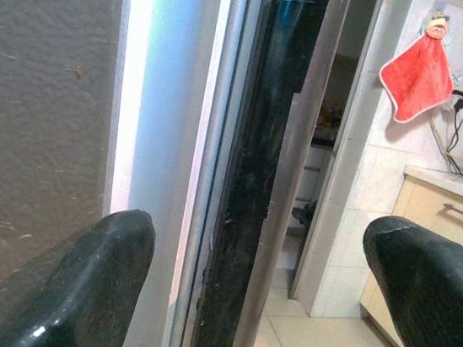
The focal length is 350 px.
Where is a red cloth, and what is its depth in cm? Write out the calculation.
Pixel: (417, 77)
Edge pixels: (403, 51), (449, 97)
Size in the image = sqrt((449 - 403)^2 + (97 - 51)^2) = 65 px
Physical size: about 21.7 cm
Depth = focal length * physical size / size in the image = 350 * 21.7 / 65 = 116.8 cm
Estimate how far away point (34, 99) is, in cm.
9.3
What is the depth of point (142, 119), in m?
0.105
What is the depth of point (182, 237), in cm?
11.6
